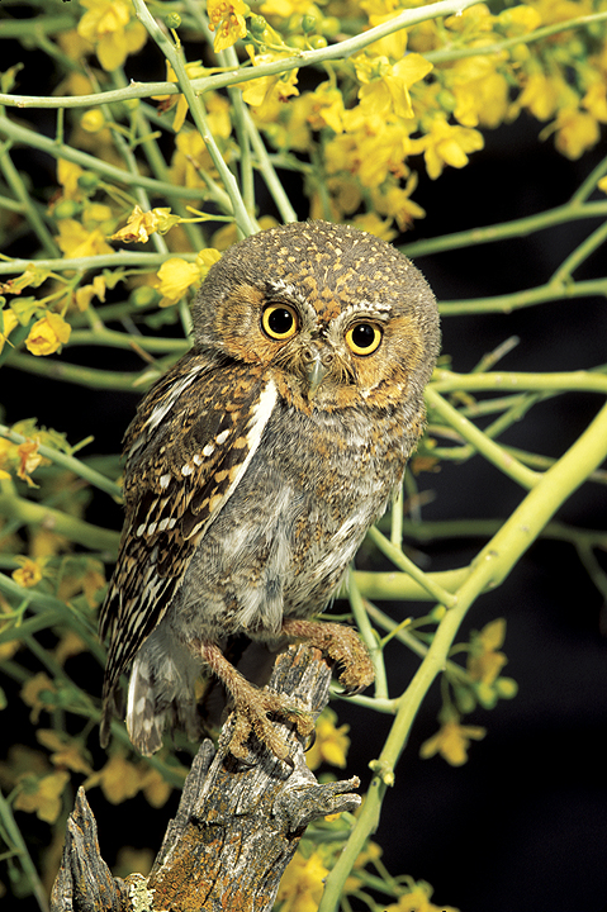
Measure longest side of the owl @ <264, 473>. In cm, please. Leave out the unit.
13.0
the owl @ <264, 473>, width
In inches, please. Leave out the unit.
2.4
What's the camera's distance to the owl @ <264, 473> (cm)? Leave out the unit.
29.0
